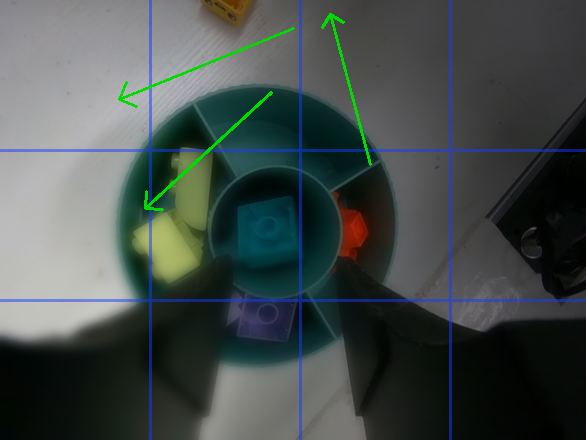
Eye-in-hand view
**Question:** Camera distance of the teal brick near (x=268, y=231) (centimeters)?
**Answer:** Looks like 17.9 centimeters.

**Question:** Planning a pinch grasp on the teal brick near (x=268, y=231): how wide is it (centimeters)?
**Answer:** Around 3.2 centimeters, I'd say.

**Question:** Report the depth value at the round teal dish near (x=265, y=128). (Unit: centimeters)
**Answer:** Maybe 25.0 centimeters.

